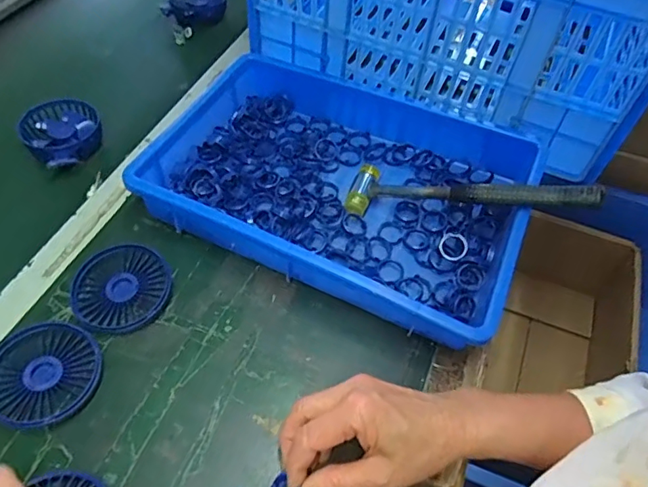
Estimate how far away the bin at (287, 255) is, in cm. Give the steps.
Edges: (124, 167), (510, 285)
Actual span parallel to the image plane ≈ 41.9 cm
Span in pixels = sqrt((510 - 124)^2 + (285 - 167)^2) = 404 px
Focal length ≈ 520 px
Depth = focal length * actual span / span in pixels = 520 * 41.9 / 404 = 53.9 cm
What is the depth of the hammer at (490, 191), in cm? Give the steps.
Edges: (344, 201), (604, 188)
Actual span parallel to the image plane ≈ 25.3 cm
Span in pixels = sqrt((604 - 344)^2 + (201 - 188)^2) = 260 px
Depth = focal length * actual span / span in pixels = 520 * 25.3 / 260 = 50.6 cm
